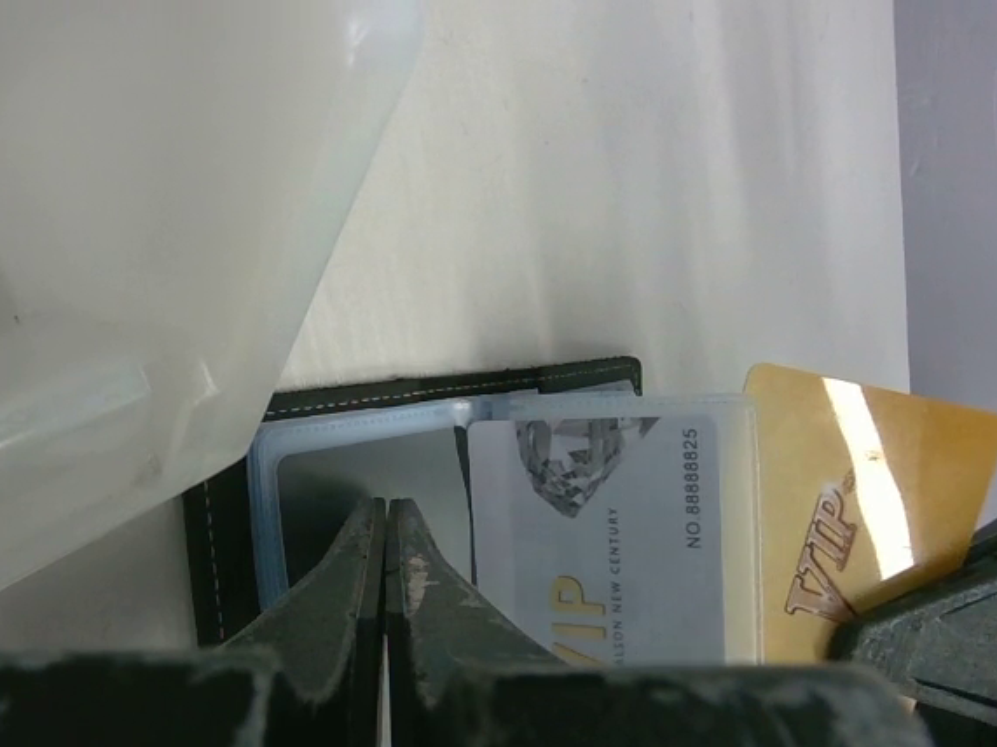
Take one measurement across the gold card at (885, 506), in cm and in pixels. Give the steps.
Real size ≈ 4.4 cm
Opposite edges: (760, 515), (983, 499)
Size in pixels = sqrt((983 - 760)^2 + (515 - 499)^2) = 224 px
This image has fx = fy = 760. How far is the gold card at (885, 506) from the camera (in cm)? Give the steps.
Distance from the camera = focal length * real size / size in pixels = 760 * 4.4 / 224 = 14.9 cm
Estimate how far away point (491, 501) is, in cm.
17.0
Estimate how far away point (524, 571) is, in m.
0.167
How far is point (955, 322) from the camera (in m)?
0.521
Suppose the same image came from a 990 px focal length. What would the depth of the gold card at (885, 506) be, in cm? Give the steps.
Distance from the camera = focal length * real size / size in pixels = 990 * 4.4 / 224 = 19.4 cm
